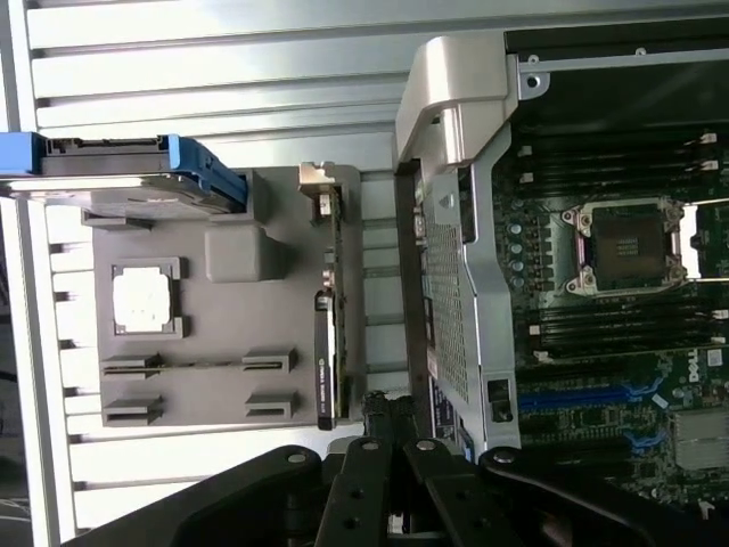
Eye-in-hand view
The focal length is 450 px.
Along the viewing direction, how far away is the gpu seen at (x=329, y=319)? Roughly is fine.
29 cm.
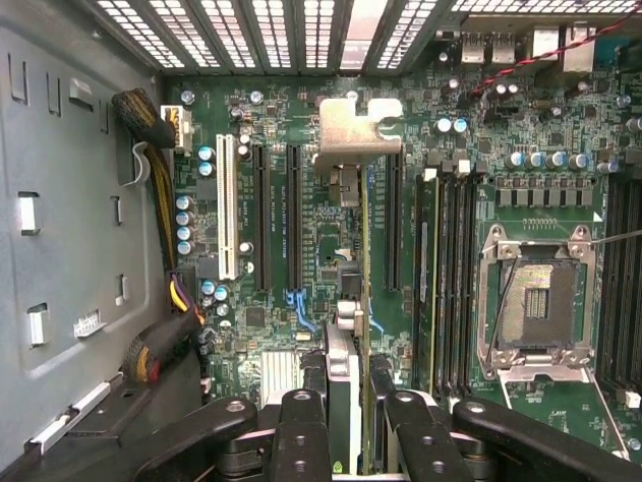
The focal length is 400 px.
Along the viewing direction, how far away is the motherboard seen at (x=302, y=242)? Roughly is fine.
25 cm.
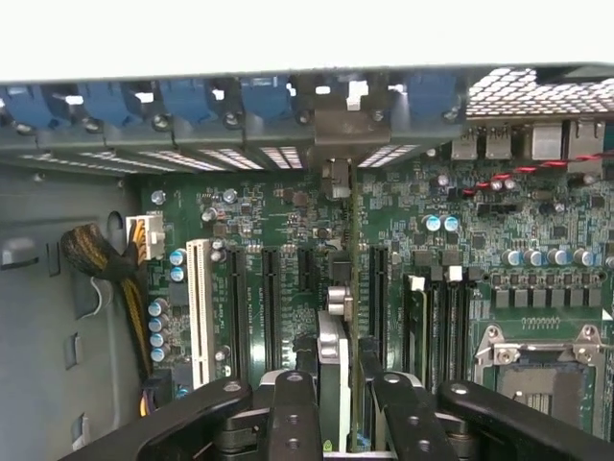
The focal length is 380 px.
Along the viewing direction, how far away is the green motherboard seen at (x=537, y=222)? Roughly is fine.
21 cm.
